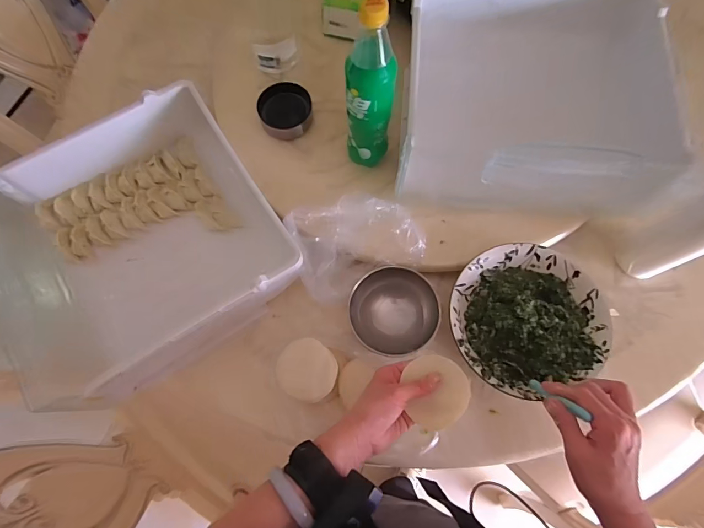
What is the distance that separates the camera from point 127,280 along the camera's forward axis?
585 millimetres

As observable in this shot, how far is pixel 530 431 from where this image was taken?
1.711ft

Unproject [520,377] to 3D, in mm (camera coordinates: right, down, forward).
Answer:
(218, 148, 493)

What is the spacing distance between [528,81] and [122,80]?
71.6cm

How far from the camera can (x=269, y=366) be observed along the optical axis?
544mm

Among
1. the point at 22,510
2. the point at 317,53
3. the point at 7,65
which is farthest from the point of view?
the point at 7,65

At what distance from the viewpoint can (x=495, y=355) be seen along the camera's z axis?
52.6 cm

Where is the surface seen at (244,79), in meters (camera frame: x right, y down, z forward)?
(-0.185, -0.313, 0.673)

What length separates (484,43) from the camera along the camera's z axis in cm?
65.1

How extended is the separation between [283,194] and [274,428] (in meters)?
0.354

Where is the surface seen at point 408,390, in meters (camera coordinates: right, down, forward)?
(0.060, 0.137, 0.407)

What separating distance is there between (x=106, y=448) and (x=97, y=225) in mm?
390

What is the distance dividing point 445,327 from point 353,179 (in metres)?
0.268

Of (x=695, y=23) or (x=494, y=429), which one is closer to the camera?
(x=494, y=429)

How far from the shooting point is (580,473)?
36.1 centimetres

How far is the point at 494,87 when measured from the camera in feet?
2.182

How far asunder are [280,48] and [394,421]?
610mm

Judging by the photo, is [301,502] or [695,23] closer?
[301,502]

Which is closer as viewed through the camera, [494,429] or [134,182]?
[494,429]

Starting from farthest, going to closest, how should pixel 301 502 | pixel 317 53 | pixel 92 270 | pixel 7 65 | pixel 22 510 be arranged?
1. pixel 7 65
2. pixel 317 53
3. pixel 92 270
4. pixel 22 510
5. pixel 301 502

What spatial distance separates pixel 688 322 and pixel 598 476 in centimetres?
35.9

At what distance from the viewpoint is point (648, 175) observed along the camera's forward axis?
536 millimetres

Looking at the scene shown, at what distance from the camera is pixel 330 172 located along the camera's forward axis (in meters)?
0.622
